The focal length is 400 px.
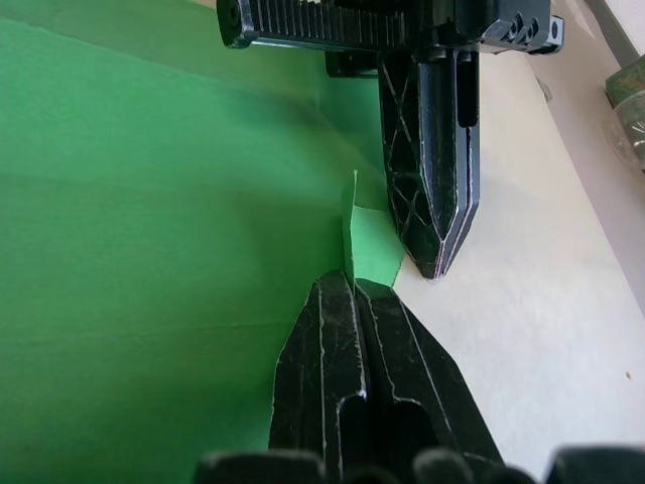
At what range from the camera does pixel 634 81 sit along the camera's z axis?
1.040 ft

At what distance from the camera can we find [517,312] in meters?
0.15

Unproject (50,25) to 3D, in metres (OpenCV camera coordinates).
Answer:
(-0.072, -0.056, 0.103)

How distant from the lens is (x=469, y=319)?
0.13 m

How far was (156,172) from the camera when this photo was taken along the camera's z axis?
0.10 meters

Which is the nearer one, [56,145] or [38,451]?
[38,451]

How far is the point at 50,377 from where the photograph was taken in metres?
0.07

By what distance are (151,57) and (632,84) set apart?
1.221ft

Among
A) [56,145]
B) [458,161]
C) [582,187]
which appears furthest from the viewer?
[582,187]

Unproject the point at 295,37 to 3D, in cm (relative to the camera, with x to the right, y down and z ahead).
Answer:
(-0.7, -5.3, 10.2)

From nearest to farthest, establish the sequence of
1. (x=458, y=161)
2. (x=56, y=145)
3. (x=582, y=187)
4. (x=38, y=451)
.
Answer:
(x=38, y=451)
(x=56, y=145)
(x=458, y=161)
(x=582, y=187)

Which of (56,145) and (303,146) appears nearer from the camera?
(56,145)

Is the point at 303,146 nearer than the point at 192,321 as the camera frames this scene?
No

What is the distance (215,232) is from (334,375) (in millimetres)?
54

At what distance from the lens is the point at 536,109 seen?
247 mm

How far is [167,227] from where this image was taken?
9.5cm

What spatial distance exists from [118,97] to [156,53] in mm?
22

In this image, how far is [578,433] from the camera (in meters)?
0.14

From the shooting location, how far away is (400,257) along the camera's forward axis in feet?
0.44

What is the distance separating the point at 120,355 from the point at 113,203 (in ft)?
0.12

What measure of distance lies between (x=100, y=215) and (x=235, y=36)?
5.3 centimetres

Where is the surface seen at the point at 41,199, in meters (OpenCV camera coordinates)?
(-0.060, -0.009, 0.083)
